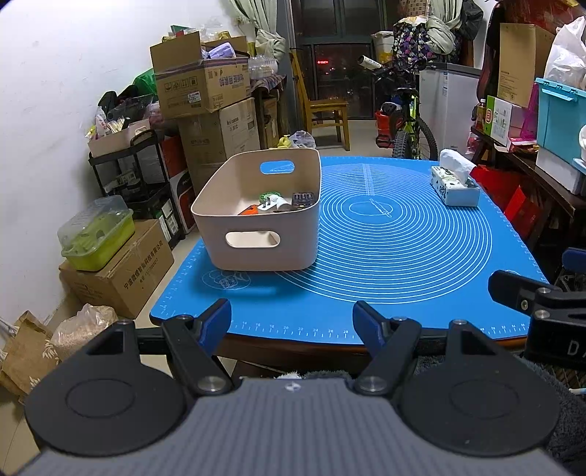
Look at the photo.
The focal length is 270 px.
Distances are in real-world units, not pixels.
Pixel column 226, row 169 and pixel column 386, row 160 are fifty-two centimetres apart.
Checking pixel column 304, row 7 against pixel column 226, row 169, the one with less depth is pixel column 226, row 169.
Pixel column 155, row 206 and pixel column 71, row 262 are forty-eight centimetres apart.
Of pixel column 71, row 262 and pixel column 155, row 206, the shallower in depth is pixel column 71, row 262.
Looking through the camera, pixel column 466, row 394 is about five centimetres away.
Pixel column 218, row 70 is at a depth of ninety-six centimetres.
